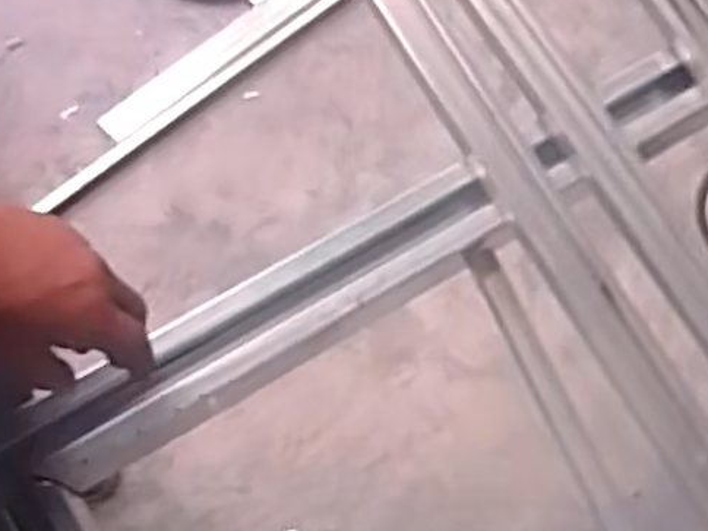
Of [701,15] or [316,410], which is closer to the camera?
[701,15]

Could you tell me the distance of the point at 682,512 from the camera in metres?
1.486

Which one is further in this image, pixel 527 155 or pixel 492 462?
pixel 492 462

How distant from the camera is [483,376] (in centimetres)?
160.7

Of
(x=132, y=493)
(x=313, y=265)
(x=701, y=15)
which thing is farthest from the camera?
(x=132, y=493)

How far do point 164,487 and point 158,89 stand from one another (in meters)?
0.637

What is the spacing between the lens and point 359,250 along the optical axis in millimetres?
787

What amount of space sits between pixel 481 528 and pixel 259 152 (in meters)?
0.669

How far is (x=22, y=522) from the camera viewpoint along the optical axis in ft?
2.293

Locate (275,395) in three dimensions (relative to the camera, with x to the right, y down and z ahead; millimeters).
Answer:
(-117, 195, 1565)

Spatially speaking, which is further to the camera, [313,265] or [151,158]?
[151,158]

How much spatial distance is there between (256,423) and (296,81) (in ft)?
1.848

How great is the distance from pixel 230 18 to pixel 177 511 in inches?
31.53

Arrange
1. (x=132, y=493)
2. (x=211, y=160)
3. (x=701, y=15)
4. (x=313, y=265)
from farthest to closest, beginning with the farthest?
(x=211, y=160)
(x=132, y=493)
(x=701, y=15)
(x=313, y=265)

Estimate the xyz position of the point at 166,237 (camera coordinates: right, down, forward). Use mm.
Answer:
(-294, -43, 1634)

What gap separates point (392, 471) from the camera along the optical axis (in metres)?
1.525

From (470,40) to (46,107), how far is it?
40.22 inches

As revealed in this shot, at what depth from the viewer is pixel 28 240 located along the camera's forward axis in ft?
1.865

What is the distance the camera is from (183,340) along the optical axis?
74.1 centimetres

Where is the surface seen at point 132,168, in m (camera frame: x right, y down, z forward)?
(-0.351, -0.153, 1.655)

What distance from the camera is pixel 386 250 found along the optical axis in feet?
2.581

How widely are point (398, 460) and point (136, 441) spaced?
0.850 metres

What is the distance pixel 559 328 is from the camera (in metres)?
1.490
